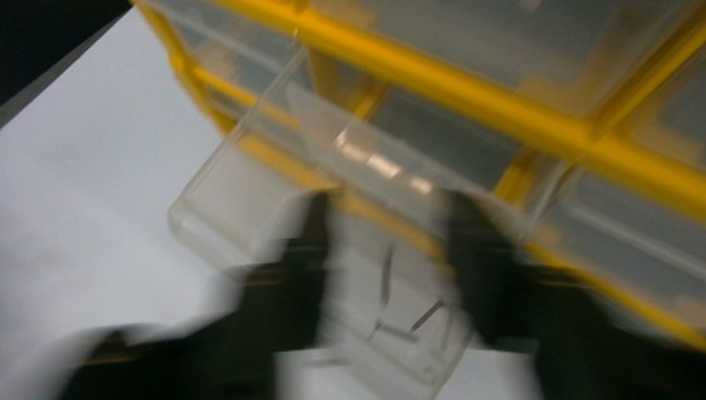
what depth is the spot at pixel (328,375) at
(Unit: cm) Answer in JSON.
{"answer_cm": 29.6}

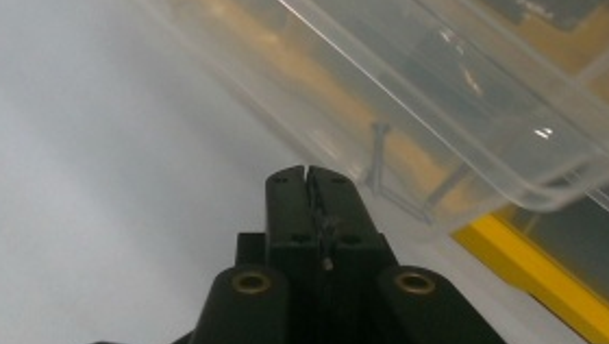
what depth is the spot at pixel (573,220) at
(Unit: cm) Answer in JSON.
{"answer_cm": 21.9}

